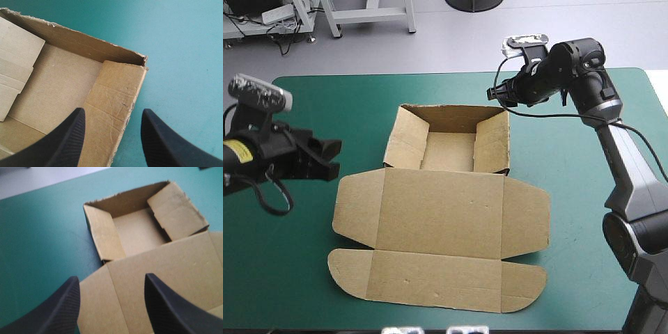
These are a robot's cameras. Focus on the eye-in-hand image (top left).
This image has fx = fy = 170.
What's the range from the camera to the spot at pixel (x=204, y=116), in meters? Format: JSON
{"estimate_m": 0.317}

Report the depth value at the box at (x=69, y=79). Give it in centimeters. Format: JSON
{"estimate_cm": 34.4}

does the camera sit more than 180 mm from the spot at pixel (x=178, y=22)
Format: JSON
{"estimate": true}

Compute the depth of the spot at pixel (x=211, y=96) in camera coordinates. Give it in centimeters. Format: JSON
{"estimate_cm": 32.3}

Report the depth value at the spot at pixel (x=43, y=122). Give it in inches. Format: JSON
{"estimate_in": 13.1}

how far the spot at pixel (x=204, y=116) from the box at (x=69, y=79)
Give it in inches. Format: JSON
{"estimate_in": 10.4}

